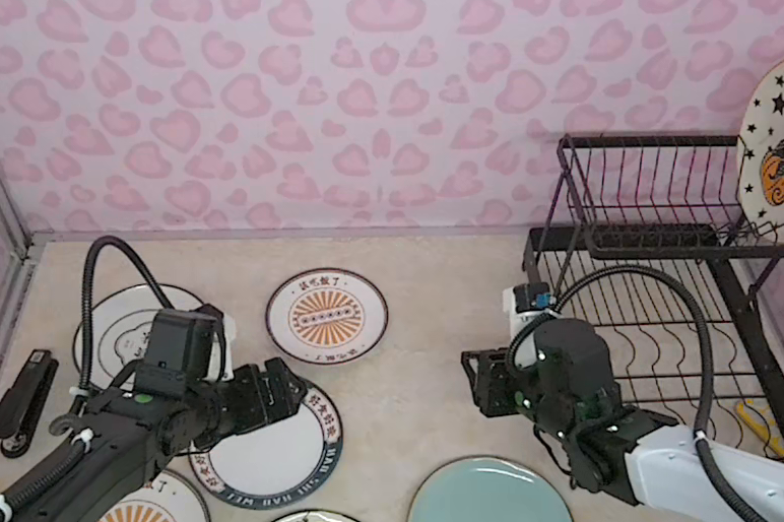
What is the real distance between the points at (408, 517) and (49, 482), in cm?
48.7
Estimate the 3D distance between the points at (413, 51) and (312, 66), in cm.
13.9
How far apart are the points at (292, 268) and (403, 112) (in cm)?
28.9
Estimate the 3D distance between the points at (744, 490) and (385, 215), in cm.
78.3
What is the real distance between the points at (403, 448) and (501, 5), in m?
0.588
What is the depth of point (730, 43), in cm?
102.0
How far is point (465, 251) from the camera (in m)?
1.202
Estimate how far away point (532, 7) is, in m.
0.983
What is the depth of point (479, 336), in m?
1.104
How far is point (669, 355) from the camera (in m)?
1.052
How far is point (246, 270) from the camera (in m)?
1.210
